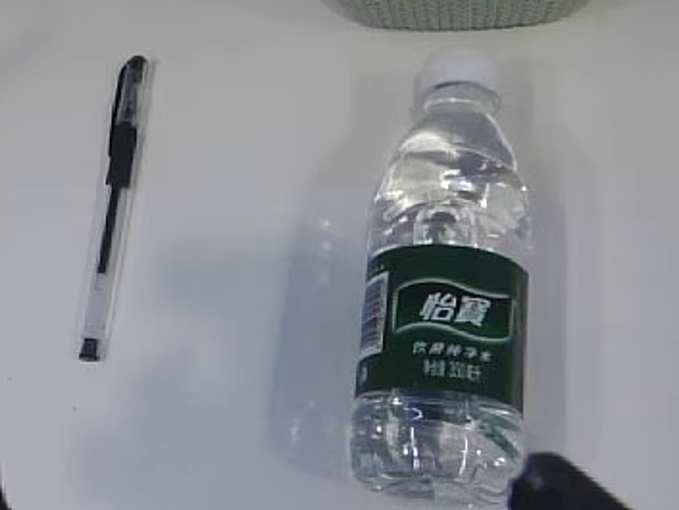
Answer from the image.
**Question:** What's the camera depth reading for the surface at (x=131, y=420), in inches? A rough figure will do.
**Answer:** 15 inches.

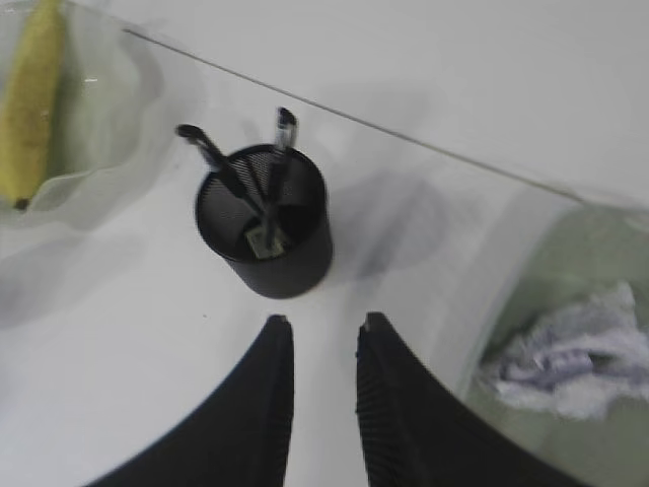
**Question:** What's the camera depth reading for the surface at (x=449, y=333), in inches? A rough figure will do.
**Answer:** 14 inches.

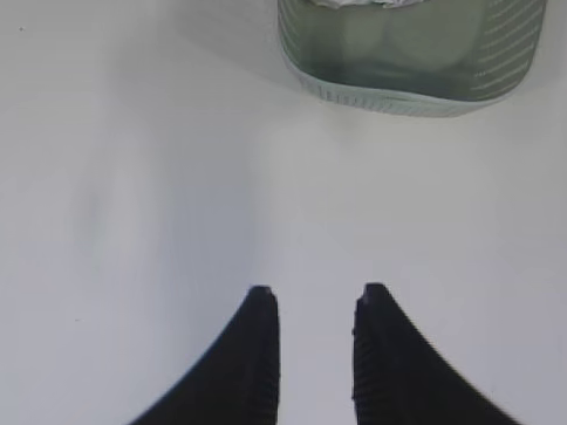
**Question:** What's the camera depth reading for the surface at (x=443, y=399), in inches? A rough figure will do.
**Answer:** 3 inches.

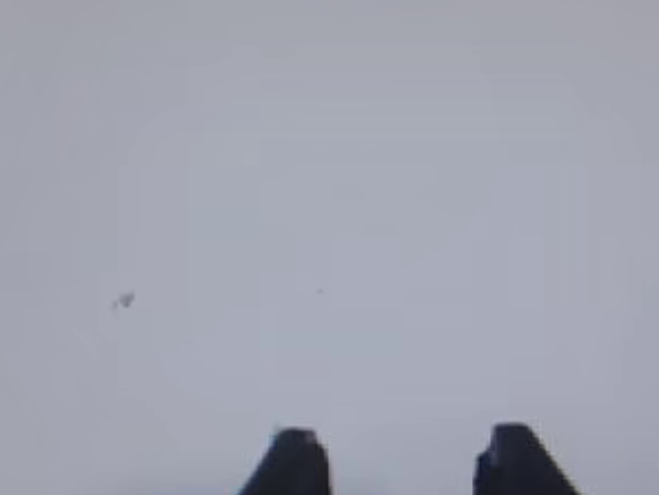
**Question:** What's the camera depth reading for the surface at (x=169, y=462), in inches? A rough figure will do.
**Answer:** 13 inches.

